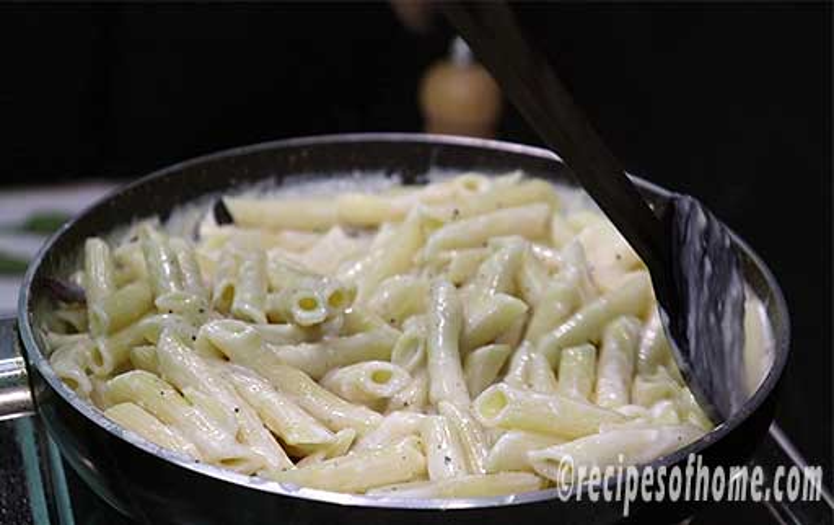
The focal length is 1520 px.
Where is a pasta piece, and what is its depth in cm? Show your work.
Location: (285, 377)
Edges: (204, 325), (368, 431)
Apparent size = √((368 − 204)² + (431 − 325)²) = 195 px
Actual size ≈ 5.7 cm
Depth = focal length × actual size ÷ apparent size = 1520 × 5.7 ÷ 195 = 44.4 cm
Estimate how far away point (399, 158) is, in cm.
57.3
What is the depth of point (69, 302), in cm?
48.2
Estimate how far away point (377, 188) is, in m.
0.575
